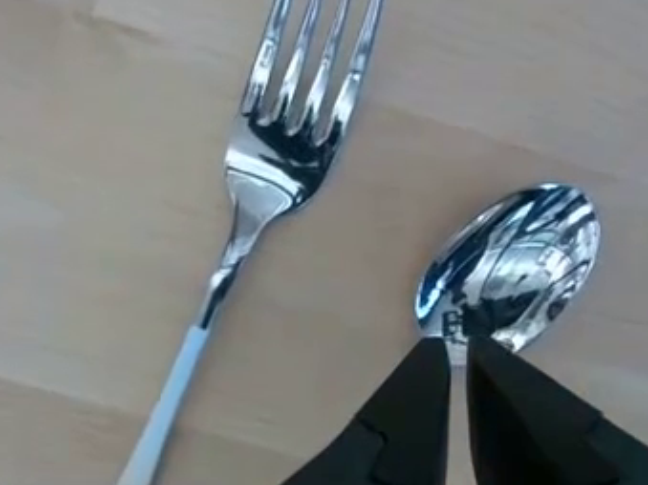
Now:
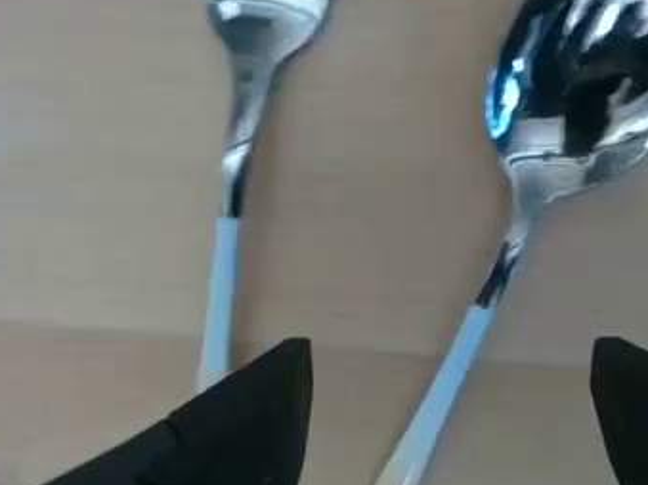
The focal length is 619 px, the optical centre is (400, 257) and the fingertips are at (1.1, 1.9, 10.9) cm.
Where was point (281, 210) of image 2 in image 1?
[240, 336]
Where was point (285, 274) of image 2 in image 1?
[232, 382]
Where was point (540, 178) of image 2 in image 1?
[448, 351]
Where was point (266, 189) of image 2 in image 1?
[232, 316]
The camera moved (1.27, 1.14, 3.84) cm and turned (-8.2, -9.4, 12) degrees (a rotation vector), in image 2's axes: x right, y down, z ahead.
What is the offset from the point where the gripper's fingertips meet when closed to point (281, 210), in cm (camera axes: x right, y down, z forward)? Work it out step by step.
Same point in image 1: (240, 336)
Lens distortion: small
Corrected for the turn = (240, 336) rotated by (8.2, 9.4, -12) degrees = (355, 266)
Disparity in x = 355 - 281 = 74 px
Pixels from centre = 355 - 400 = -45 px
Depth = (focal length * move right - pixels from centre * move ahead) / disparity = (619 * 1.27 - (-45) * 3.84) / 74 = (786.13 - (-172.8)) / 74 = 958.93 / 74 = 13.0 cm
Right of the camera = (x - centre x) * depth / focal length = (281 - 400) * 13.0 / 619 = -2.5 cm
Down from the camera = (y - centre y) * depth / focal length = (210 - 257) * 13.0 / 619 = -1.0 cm
From the fingertips = (right, down, depth) - fingertips = (-2.5, -1.0, 13.0) - (1.1, 1.9, 10.9) = (-3.6, -2.9, 2.1) cm
Between the fingers? no
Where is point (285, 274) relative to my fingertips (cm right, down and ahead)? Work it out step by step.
Same point in image 1: (232, 382)
Lens distortion: small
Corrected for the turn = (232, 382) rotated by (8.2, 9.4, -12) degrees = (358, 310)
Disparity in x = 358 - 285 = 73 px
Pixels from centre = 358 - 400 = -42 px
Depth = (focal length * move right - pixels from centre * move ahead) / disparity = (619 * 1.27 - (-42) * 3.84) / 73 = (786.13 - (-161.28)) / 73 = 947.41 / 73 = 13.0 cm
Right of the camera = (x - centre x) * depth / focal length = (285 - 400) * 13.0 / 619 = -2.4 cm
Down from the camera = (y - centre y) * depth / focal length = (274 - 257) * 13.0 / 619 = 0.4 cm
From the fingertips = (right, down, depth) - fingertips = (-2.4, 0.4, 13.0) - (1.1, 1.9, 10.9) = (-3.5, -1.5, 2.1) cm
Between the fingers? no
